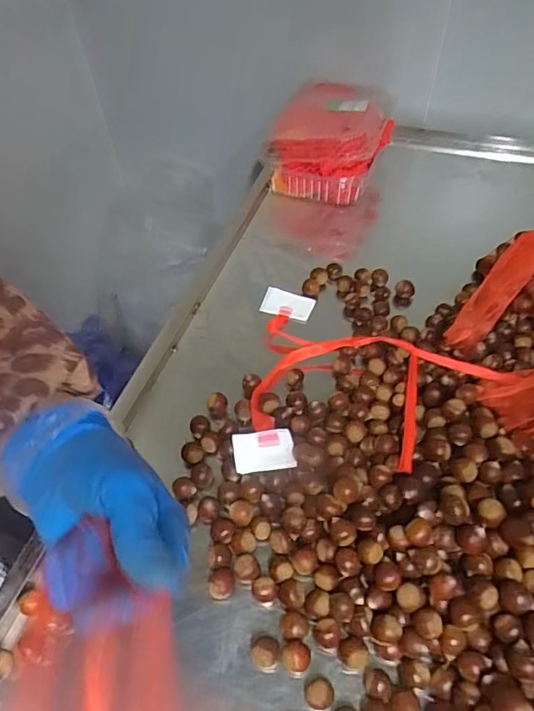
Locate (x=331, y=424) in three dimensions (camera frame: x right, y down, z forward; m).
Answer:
(0.067, 0.072, 0.516)

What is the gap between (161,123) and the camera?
97.7cm

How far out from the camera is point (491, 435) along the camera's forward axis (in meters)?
0.46

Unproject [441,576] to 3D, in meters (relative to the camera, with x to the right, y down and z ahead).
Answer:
(0.136, 0.173, 0.385)

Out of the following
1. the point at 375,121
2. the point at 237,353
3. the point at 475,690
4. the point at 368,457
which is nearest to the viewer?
the point at 475,690

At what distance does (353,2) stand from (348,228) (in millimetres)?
303

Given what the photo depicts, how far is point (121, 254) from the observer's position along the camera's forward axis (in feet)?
3.63

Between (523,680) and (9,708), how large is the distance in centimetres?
39.7

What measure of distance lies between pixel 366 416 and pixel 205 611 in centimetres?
24.2

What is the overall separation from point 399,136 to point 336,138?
0.784 feet

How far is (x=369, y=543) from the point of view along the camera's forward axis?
1.379 ft

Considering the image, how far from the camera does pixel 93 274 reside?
3.782 feet

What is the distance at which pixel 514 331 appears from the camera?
578mm

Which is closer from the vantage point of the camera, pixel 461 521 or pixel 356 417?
pixel 461 521

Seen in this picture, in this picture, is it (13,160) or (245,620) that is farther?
(13,160)

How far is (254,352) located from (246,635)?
0.31 metres

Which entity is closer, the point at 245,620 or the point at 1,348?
the point at 1,348

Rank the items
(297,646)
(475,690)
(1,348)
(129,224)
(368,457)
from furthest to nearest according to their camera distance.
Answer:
(129,224), (368,457), (297,646), (475,690), (1,348)

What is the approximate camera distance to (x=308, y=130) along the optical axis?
2.450 ft

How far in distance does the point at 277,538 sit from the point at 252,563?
0.104 ft

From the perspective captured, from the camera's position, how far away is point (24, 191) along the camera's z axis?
1.15m

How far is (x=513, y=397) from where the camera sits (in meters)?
0.49

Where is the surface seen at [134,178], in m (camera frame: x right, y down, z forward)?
(-0.295, -0.394, 1.099)
